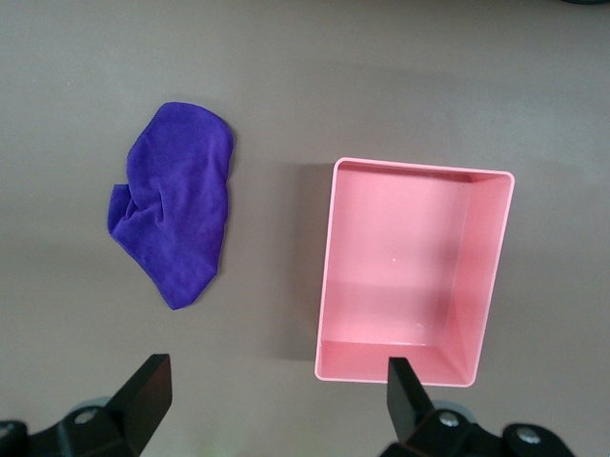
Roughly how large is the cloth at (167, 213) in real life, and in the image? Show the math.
True span ≈ 28.6 cm
Opposite edges: (154, 283), (188, 104)
Apparent span = √((188 - 154)² + (283 - 104)²) = 182 px
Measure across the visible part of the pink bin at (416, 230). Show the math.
True span ≈ 24.8 cm
Opposite edges: (325, 267), (493, 283)
Apparent span = √((493 - 325)² + (283 - 267)²) = 169 px
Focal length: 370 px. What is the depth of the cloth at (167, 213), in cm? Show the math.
Depth = focal length · true span / apparent span = 370 · 28.6 / 182 = 58.1 cm
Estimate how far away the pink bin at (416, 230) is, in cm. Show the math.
Depth = focal length · true span / apparent span = 370 · 24.8 / 169 = 54.3 cm
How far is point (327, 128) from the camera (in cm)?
55.9
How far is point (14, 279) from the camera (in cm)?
59.3
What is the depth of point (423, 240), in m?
0.59
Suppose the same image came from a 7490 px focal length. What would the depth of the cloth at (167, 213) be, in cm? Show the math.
Depth = focal length · true span / apparent span = 7490 · 28.6 / 182 = 1177.0 cm
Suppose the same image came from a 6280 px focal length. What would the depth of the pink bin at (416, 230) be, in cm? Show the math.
Depth = focal length · true span / apparent span = 6280 · 24.8 / 169 = 921.6 cm
